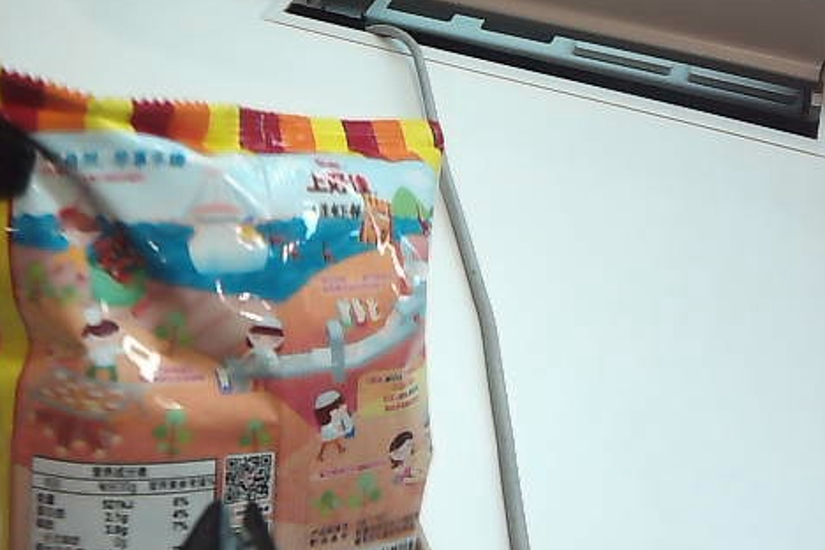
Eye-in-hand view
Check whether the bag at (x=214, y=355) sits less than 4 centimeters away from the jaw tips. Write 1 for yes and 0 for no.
0
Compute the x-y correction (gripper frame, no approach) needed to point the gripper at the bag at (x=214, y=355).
left by 1.3 centimeters, down by 4.1 centimeters
